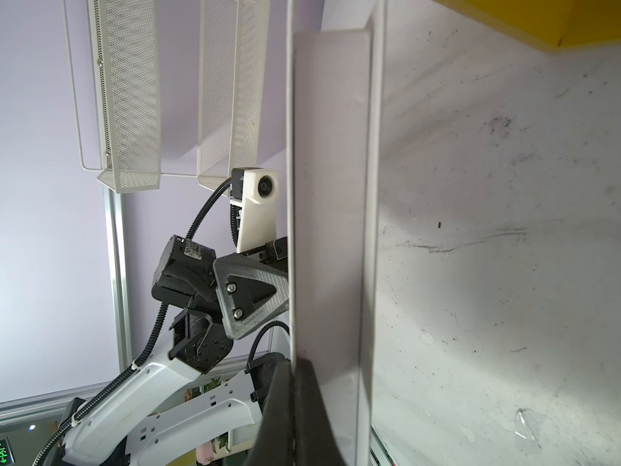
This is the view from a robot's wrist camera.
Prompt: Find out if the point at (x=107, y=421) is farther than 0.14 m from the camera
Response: yes

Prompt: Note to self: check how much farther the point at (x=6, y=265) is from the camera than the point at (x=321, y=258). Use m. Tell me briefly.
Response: 0.384 m, approximately.

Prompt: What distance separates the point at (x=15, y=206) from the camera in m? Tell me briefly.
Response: 0.444 m from the camera.

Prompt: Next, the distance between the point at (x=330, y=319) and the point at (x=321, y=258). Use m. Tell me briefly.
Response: About 0.021 m.

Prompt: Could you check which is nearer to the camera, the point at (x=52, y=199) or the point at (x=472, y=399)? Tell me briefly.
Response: Closer: the point at (x=472, y=399)

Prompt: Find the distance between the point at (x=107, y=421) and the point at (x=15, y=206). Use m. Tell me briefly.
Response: Straight line: 0.417 m.

